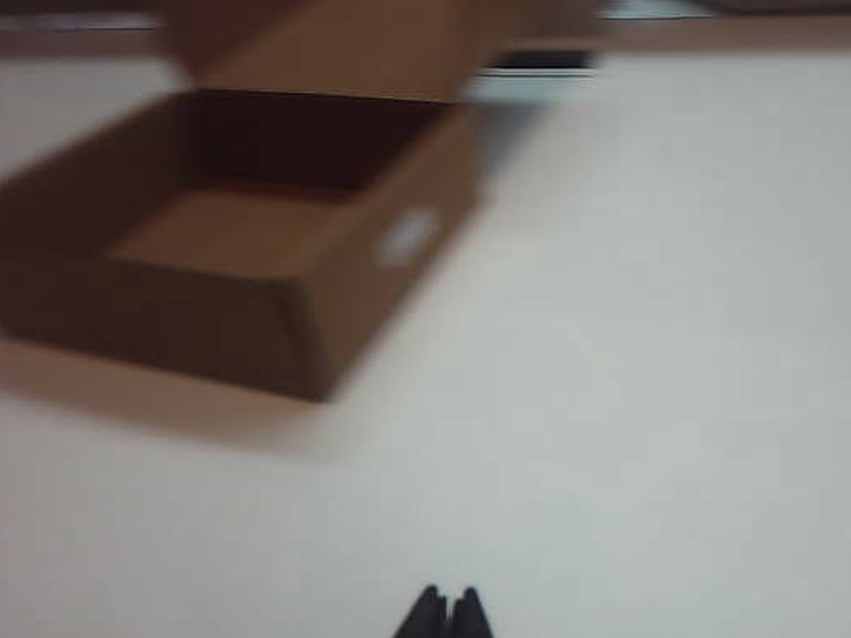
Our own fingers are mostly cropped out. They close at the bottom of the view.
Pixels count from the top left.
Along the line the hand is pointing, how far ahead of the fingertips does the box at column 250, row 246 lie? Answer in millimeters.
323
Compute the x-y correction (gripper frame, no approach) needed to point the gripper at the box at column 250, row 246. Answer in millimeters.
152 to the left and 105 down
